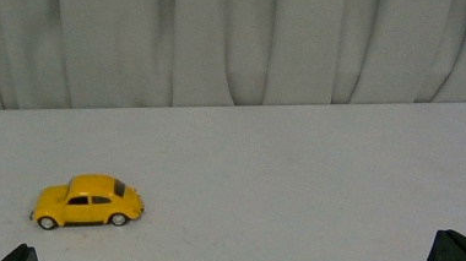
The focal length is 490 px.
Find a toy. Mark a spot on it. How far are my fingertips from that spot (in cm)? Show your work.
Where the fingertips would meet: at (212, 247), depth ≈ 10.0 cm
Toy: at (93, 199), depth ≈ 44.0 cm
Ahead = object depth - fingertip depth = 44.0 - 10.0 = 34.0 cm
Right of the fingertips ≈ -8.0 cm
Down from the fingertips ≈ 3.2 cm
Distance = √(ahead² + right² + down²) = √(34.0² + (-8.0)² + 3.2²) = 35.1 cm
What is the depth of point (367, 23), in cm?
60.8
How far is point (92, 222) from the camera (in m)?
0.486
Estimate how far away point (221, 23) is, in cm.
59.5
